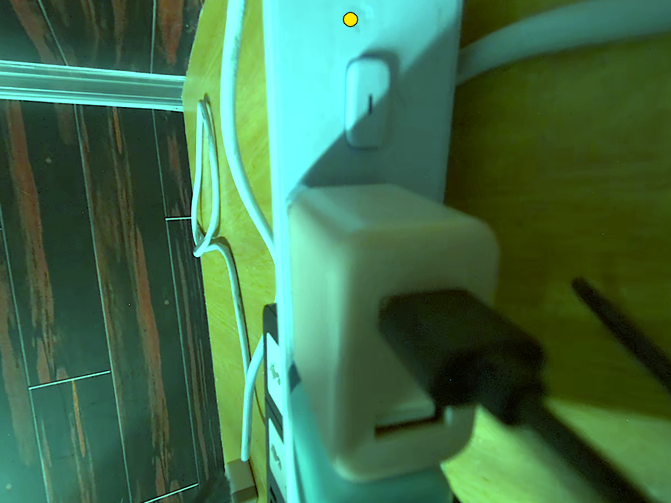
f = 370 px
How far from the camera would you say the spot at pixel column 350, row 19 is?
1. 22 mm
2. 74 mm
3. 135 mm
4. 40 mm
2

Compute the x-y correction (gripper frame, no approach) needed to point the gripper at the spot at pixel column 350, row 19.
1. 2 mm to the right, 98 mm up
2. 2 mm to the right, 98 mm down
1

